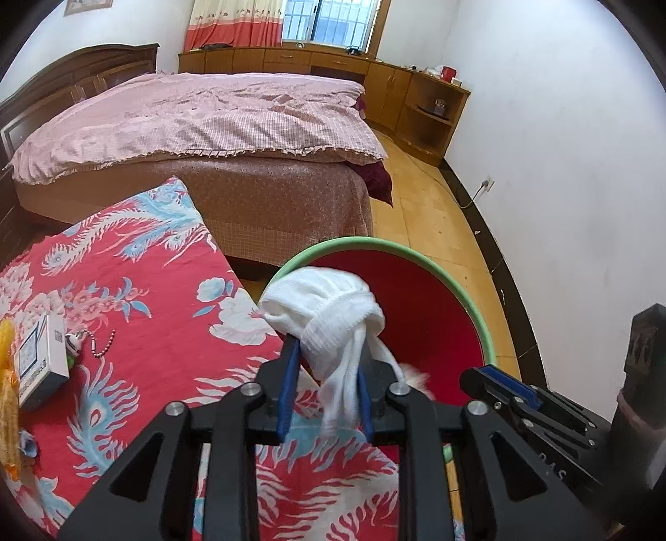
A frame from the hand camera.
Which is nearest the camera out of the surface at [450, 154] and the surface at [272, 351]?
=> The surface at [272, 351].
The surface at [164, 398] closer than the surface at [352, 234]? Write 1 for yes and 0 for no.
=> 1
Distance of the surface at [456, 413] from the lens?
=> 0.068 metres.
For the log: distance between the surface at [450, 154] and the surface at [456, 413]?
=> 2.261 metres.
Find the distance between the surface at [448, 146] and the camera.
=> 1.851 metres.
